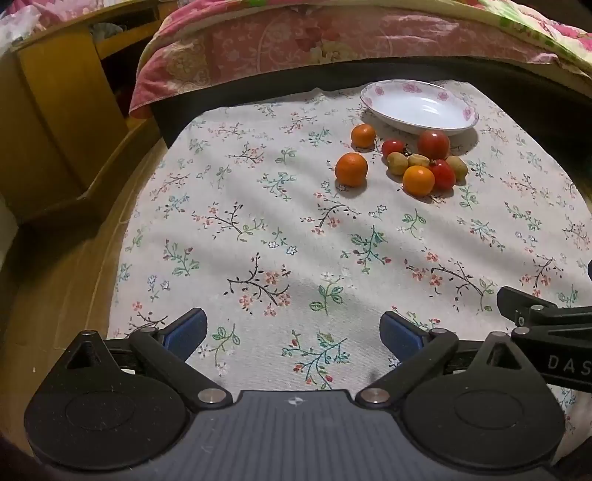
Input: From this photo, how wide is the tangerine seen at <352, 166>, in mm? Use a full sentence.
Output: Width-wise, the tangerine seen at <352, 166> comes in at 33 millimeters.
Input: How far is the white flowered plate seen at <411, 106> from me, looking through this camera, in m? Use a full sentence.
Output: The white flowered plate seen at <411, 106> appears at a camera distance of 0.378 meters.
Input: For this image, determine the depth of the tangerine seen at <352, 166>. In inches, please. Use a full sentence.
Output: The tangerine seen at <352, 166> lies at roughly 10.7 inches from the camera.
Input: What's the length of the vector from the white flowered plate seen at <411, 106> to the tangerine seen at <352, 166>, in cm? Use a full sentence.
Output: The vector from the white flowered plate seen at <411, 106> to the tangerine seen at <352, 166> has a length of 22.4 centimeters.
